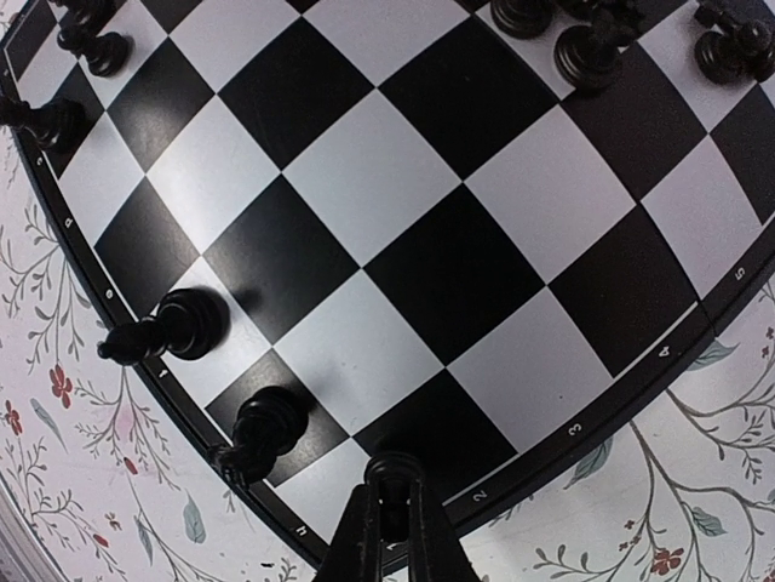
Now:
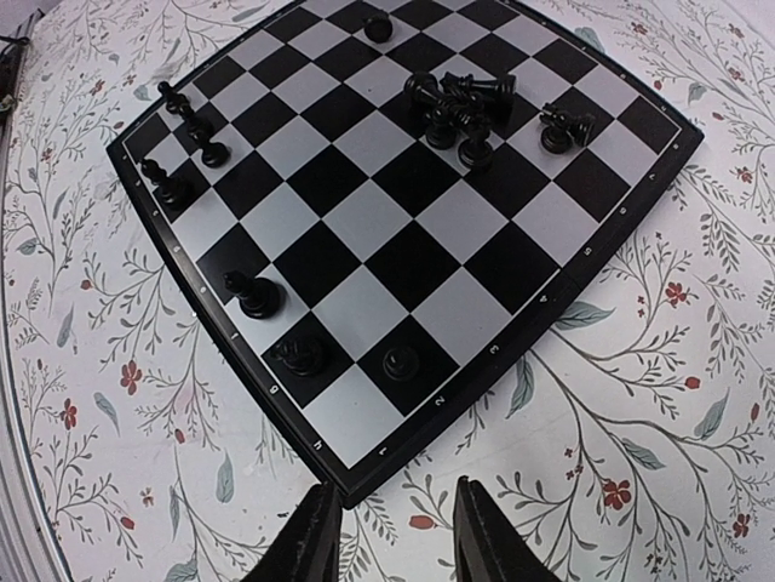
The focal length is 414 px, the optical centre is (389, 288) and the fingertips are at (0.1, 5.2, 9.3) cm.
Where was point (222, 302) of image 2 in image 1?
[137, 317]
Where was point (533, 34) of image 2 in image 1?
out of view
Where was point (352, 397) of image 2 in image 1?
[347, 479]
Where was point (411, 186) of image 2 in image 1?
[459, 111]
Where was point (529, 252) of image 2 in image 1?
[658, 267]
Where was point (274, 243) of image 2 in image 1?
[204, 217]
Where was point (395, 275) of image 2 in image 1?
[422, 295]
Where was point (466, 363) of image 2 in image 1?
[529, 448]
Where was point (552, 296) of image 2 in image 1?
[678, 348]
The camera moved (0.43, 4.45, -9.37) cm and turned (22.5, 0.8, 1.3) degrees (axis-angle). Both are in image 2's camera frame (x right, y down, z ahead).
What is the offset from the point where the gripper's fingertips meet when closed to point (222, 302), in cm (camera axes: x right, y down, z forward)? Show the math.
Match in image 1: (137, 317)
Lens distortion: large, but it mostly cancels out here
Without the rotation = (137, 317) rotated by (-22.5, -0.8, -1.3) degrees = (101, 503)
Shift in y = 503 - 302 = 201 px
Pixels from centre = 503 - 288 = 215 px
Depth = (focal length · move down - pixels from centre · move ahead) / shift = (414 · 4.45 - 215 · (-9.37)) / 201 = (1842.3 - (-2014.55)) / 201 = 3856.85 / 201 = 19.2 cm
Right of the camera ≈ -8.2 cm
Down from the camera ≈ 0.7 cm
Offset = (right, down, depth) - fingertips = (-8.2, 0.7, 19.2) - (0.1, 5.2, 9.3) = (-8.3, -4.5, 9.9) cm
Between the fingers? no
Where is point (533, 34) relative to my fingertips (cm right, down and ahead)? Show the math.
Match in image 1: out of view, so can't triangulate
Depth ≈ 21.8 cm
Right of the camera ≈ 9.1 cm
Down from the camera ≈ -16.1 cm
Offset = (right, down, depth) - fingertips = (9.1, -16.1, 21.8) - (0.1, 5.2, 9.3) = (9.0, -21.3, 12.5) cm
Between the fingers? no
